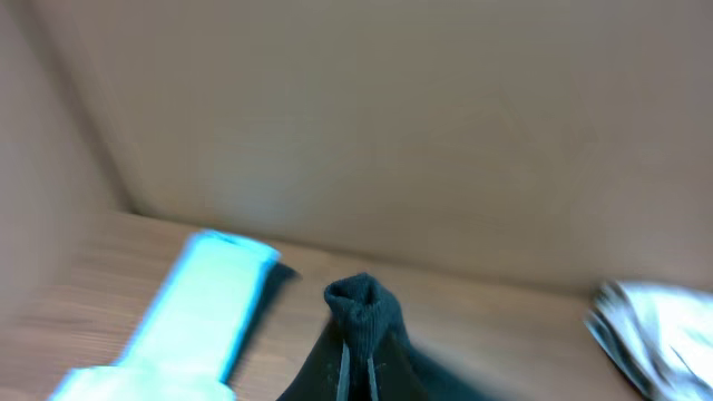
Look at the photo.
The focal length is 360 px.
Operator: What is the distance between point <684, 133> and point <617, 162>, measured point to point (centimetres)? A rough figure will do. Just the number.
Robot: 8
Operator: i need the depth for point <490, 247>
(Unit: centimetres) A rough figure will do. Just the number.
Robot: 75
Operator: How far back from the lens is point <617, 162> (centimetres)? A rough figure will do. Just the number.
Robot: 56
